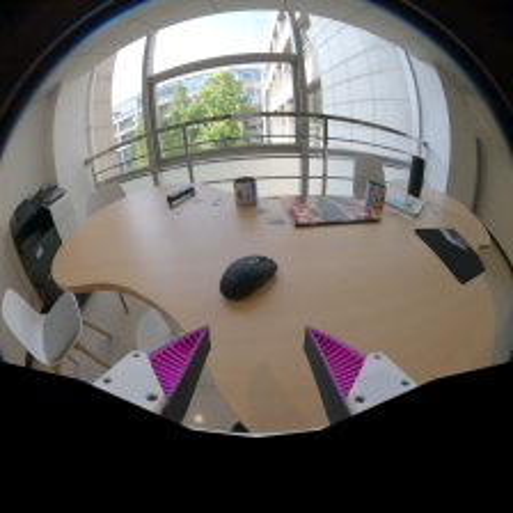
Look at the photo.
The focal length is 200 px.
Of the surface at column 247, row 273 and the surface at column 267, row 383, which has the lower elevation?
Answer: The surface at column 267, row 383.
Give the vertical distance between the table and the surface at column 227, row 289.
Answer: Approx. 1.9 centimeters.
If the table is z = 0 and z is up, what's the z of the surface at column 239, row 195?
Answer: Approx. 4.0 centimeters.
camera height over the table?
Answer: Approx. 24.5 centimeters.
